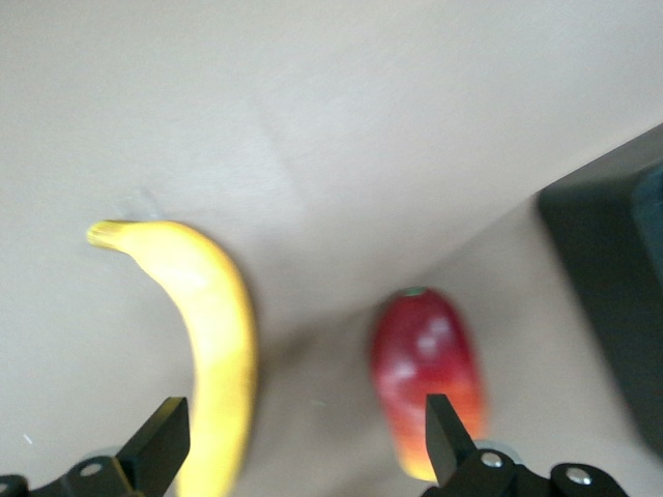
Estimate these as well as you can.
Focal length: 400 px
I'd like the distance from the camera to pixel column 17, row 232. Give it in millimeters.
247
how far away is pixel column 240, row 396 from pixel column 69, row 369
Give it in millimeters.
118
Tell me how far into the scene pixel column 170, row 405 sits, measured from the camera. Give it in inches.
5.5
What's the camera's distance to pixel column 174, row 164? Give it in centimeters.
25.2
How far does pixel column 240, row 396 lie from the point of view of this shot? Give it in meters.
0.240
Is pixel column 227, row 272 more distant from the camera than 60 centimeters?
no
